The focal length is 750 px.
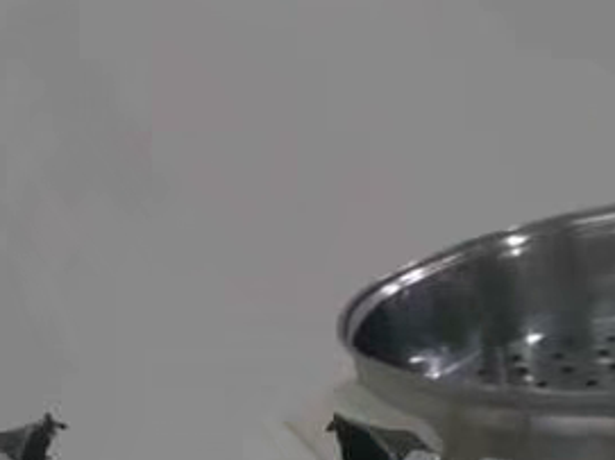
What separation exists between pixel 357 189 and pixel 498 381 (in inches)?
10.78

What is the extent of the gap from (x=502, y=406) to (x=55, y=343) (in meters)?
0.428

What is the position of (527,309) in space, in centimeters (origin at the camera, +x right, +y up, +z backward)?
(13.1, -4.9, -49.2)

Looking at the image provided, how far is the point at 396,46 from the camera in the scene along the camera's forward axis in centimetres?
68.9

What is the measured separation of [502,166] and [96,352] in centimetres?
40.9

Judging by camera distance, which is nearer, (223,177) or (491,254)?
(491,254)

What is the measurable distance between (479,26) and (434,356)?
366mm

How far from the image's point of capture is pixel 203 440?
67.2 centimetres

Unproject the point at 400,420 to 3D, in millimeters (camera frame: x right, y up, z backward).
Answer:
(39, -83, -336)

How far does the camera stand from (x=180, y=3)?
0.616 metres

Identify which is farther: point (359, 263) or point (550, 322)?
point (359, 263)

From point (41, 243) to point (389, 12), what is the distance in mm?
360

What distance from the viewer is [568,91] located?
75.3 cm

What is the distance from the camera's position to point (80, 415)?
2.053 feet

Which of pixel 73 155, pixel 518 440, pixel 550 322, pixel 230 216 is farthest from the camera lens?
pixel 230 216

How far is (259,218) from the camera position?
665mm

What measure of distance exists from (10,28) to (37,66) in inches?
1.43

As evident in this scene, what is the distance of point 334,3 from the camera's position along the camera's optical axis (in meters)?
0.664

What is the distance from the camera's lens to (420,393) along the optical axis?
12.52 inches

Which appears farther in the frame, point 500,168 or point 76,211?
point 500,168

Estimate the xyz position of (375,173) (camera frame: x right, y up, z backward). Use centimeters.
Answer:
(5.7, 5.0, -69.8)

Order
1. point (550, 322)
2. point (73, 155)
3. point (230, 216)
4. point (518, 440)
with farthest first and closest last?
point (230, 216) > point (73, 155) > point (550, 322) > point (518, 440)

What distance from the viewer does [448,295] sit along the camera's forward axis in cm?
47.8
